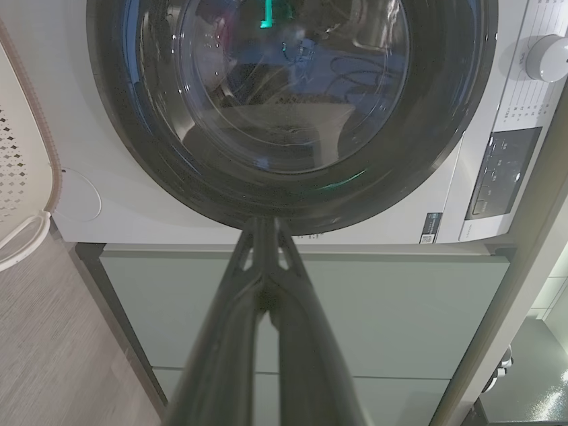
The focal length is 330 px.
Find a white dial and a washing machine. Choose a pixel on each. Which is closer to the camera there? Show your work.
White dial: pixel (552, 54), depth ≈ 39.3 cm
Washing machine: pixel (319, 89), depth ≈ 45.3 cm
Compare the depths: 39.3 < 45.3
Answer: white dial
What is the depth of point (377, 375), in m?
0.80
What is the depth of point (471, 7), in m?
0.36
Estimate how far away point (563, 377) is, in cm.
142.2
